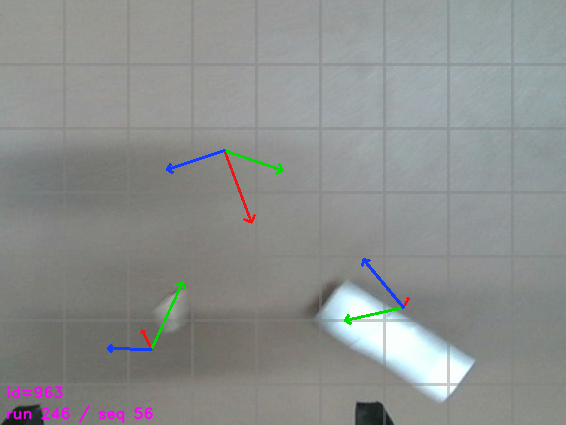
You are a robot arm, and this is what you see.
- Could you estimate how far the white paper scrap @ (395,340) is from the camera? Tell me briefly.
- Roughly 0.243 m from the viewpoint.
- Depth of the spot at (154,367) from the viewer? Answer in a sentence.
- Its depth is about 0.255 m.
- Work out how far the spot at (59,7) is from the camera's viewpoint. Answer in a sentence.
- I'd estimate 0.232 m.
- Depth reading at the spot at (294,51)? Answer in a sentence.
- The camera is 0.240 m from the spot at (294,51).
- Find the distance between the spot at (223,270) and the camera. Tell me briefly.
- 0.250 m or so.
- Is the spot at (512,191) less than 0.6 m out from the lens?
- yes
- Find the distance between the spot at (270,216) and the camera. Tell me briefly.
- Depth: 0.248 m.
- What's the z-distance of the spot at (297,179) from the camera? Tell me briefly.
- About 0.247 m from the camera.
